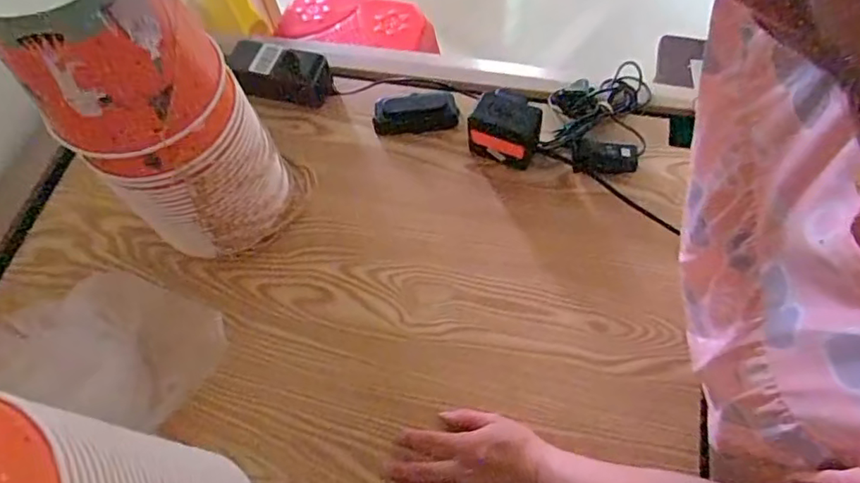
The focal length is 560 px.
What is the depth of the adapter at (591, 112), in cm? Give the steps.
Endpoints: (625, 61), (624, 173)
Physical size ≈ 14.0 cm
Apparent size = √((625 − 624)² + (173 − 61)²) = 112 px
Distance from the camera = focal length × physical size ÷ apparent size = 560 × 14.0 ÷ 112 = 70.0 cm
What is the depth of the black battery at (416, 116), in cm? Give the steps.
Endpoints: (372, 119), (459, 111)
Physical size ≈ 11.3 cm
Apparent size = √((459 − 372)² + (119 − 111)²) = 87 px
Distance from the camera = focal length × physical size ÷ apparent size = 560 × 11.3 ÷ 87 = 72.7 cm
